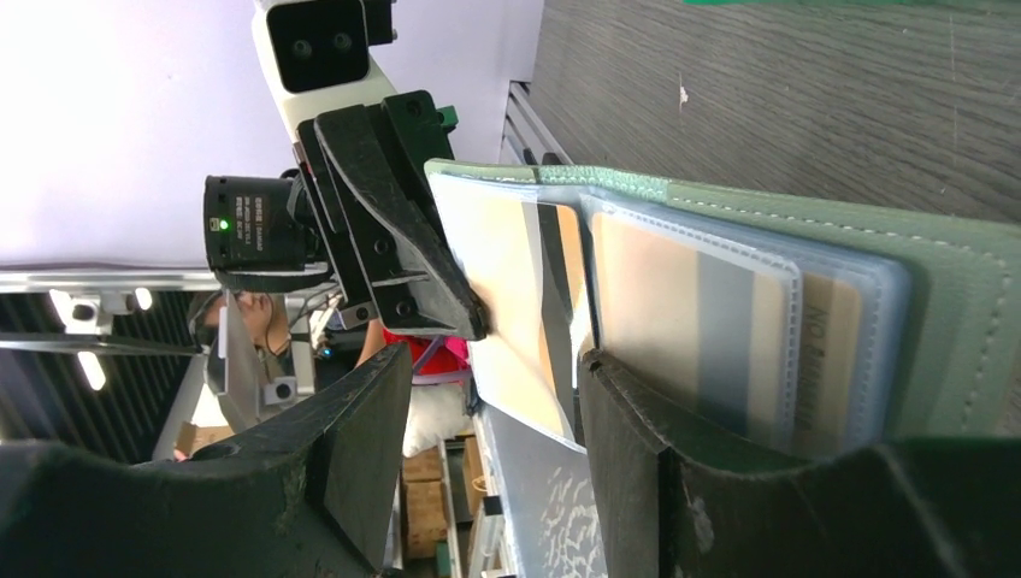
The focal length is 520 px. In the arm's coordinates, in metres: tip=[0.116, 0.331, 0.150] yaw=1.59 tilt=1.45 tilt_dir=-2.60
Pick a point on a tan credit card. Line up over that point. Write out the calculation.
Tan credit card: at (512, 289)
Going straight down, the gripper lands at: (557, 359)
Gap right in the picture ≈ -0.008 m
Gap up in the picture ≈ 0.021 m
Picture right, in the arm's axes = (cos(yaw), sin(yaw)) = (cos(1.59), sin(1.59)) = (-0.019, 1.000)
Picture up, in the arm's axes = (-sin(yaw), cos(yaw)) = (-1.000, -0.019)
Move = gap right × picture right + gap up × picture up = -0.008 × (-0.019, 1.000) + 0.021 × (-1.000, -0.019) = (-0.021, -0.008) m
Goal = tip + move = (0.116, 0.331) + (-0.021, -0.008) = (0.095, 0.323) m
Distance to move = √((-0.021)² + (-0.008)²) = 0.022 m
Lined up already (within 0.02 m)? 0.022 ≥ 0.02, so no
